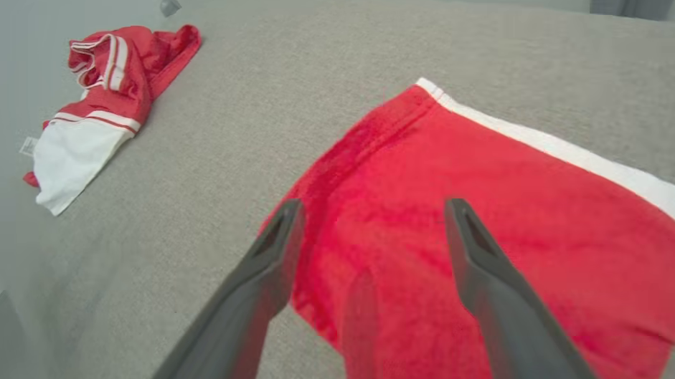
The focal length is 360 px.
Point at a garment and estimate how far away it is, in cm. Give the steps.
Pixel: (128, 60)
Edges: (33, 184), (146, 28)
Size in pixels = sqrt((146 - 33)^2 + (184 - 28)^2) = 193 px
True size ≈ 21.4 cm
Distance from the camera = focal length * true size / size in pixels = 360 * 21.4 / 193 = 39.9 cm
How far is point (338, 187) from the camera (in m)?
0.232
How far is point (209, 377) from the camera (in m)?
0.059
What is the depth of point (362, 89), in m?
0.275
